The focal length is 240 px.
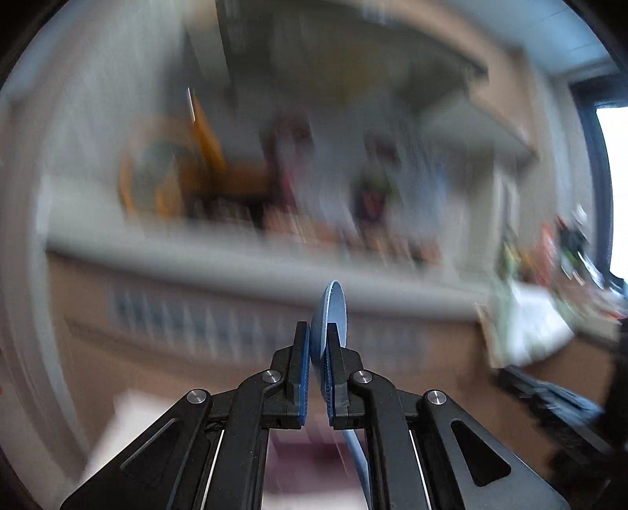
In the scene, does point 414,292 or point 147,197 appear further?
point 147,197

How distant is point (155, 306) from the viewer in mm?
320

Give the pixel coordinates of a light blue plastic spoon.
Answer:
(334, 310)

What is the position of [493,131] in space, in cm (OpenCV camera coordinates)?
(79.9, -60.1, 73.5)

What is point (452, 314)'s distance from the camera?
421mm

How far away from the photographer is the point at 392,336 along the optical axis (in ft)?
1.309

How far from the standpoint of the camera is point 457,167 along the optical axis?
996 mm

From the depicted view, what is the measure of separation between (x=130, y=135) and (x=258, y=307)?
0.615 metres

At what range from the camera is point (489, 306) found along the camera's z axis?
1.343 ft

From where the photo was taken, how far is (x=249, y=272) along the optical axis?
318 mm

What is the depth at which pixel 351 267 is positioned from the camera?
13.54 inches

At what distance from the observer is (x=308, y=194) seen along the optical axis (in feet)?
2.944

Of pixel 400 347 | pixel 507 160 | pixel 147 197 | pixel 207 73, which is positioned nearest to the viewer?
pixel 400 347

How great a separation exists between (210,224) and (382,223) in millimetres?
686

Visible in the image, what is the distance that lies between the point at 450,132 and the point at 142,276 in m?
1.287

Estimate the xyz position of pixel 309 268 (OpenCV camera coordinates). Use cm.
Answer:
(-0.7, 0.5, 33.2)

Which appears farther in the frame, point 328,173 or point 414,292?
point 328,173

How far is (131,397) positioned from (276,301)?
359 millimetres
